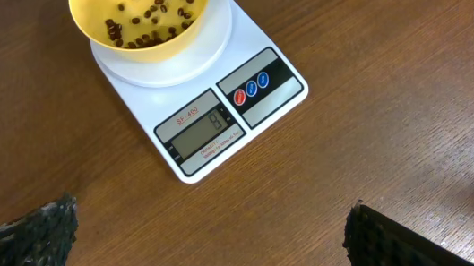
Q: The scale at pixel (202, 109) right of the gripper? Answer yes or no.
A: no
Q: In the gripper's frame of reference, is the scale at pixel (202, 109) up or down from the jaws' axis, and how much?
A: It's 4.4 centimeters down.
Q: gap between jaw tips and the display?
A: The gap is 17.9 centimeters.
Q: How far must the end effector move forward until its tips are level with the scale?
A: 17.8 centimeters ahead.
